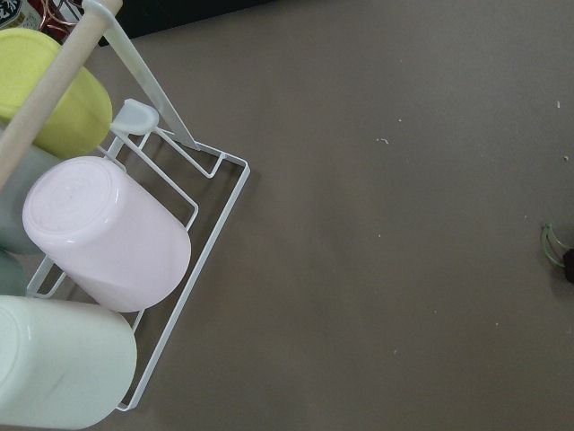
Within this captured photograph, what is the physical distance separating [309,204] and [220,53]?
0.627 feet

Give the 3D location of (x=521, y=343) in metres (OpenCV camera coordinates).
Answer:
(0.184, 0.099, 0.327)

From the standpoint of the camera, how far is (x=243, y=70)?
1.394ft

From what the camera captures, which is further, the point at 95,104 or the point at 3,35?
the point at 95,104

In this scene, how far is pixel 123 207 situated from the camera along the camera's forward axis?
21.6cm

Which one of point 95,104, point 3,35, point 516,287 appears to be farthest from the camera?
point 516,287

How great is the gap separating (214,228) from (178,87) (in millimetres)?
161

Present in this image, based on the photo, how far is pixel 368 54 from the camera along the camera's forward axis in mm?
420

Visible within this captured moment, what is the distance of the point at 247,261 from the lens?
363 mm

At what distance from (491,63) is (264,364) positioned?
353 mm

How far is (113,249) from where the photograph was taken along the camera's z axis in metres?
0.219

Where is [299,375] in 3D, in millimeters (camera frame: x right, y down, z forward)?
(9, 125, 332)

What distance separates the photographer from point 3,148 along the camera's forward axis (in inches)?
8.32

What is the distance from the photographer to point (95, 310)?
0.838 feet

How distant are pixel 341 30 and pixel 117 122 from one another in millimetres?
286

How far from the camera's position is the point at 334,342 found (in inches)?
13.29

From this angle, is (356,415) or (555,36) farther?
(555,36)

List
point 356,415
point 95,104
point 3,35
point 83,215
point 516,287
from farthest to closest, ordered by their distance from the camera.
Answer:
point 516,287 → point 356,415 → point 95,104 → point 3,35 → point 83,215

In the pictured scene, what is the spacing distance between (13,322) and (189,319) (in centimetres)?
16.6

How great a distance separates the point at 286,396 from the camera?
0.328m

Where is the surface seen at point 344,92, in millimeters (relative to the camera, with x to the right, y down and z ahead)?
(56, -123, 409)

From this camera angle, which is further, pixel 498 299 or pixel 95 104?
pixel 498 299
